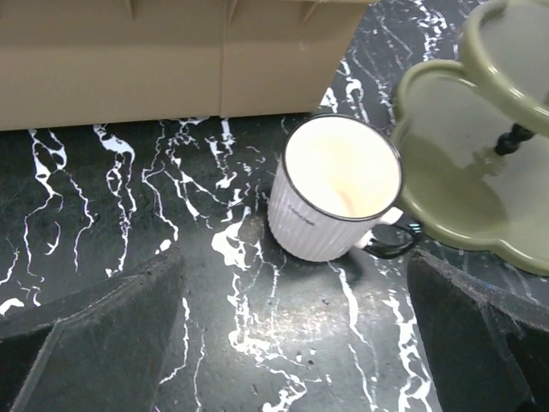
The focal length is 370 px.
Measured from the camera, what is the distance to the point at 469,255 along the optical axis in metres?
0.348

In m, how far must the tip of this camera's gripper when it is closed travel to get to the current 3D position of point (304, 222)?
0.110

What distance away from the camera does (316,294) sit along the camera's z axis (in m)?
0.310

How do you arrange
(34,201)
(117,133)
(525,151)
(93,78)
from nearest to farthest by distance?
1. (93,78)
2. (34,201)
3. (117,133)
4. (525,151)

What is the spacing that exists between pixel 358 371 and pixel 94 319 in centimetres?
24.9

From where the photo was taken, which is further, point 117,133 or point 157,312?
point 117,133

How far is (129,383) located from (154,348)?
1.7 centimetres

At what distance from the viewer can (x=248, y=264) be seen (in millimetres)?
313

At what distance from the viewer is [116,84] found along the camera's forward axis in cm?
29.8

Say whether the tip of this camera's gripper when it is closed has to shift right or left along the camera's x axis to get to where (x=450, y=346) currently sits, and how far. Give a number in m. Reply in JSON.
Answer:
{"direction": "right", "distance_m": 0.042}

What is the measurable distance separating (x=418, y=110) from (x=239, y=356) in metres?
0.331

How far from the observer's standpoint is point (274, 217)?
299mm

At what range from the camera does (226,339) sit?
0.933 feet

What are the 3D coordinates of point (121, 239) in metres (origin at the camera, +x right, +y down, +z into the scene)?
(-0.123, 0.028, 0.308)

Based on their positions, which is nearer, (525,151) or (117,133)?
(117,133)

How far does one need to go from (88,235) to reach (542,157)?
1.598ft

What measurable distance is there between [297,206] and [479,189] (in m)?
0.239

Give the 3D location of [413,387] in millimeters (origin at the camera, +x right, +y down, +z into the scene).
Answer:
(112, 145, 286)

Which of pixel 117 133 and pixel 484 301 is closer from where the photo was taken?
pixel 484 301

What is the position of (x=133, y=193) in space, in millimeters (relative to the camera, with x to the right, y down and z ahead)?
(-121, -11, 328)

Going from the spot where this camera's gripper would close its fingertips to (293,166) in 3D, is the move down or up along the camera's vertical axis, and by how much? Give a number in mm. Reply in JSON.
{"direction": "up", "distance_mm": 46}

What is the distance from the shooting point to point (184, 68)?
0.295 metres

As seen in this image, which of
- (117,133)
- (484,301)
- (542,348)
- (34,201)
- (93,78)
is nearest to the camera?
(542,348)

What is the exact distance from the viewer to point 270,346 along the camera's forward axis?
0.940 feet

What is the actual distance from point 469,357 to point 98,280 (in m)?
0.272

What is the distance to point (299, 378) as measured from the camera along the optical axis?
27.9cm

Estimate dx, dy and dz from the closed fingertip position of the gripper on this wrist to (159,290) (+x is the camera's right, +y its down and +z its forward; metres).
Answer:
(-0.046, 0.009, -0.024)
